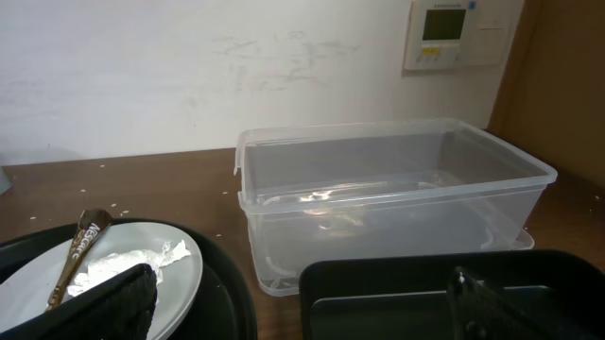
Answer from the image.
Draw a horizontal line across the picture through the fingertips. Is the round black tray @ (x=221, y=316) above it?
no
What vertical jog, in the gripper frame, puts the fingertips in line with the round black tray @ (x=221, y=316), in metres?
down 0.169 metres
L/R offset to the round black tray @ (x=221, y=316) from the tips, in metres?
left 0.072 metres
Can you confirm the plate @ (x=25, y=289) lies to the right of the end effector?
no
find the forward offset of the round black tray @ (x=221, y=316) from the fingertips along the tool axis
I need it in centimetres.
12.7 centimetres
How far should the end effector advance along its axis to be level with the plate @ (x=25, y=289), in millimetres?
150 millimetres
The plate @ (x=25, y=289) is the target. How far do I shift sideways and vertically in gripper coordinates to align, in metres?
left 0.271 metres, down 0.162 metres
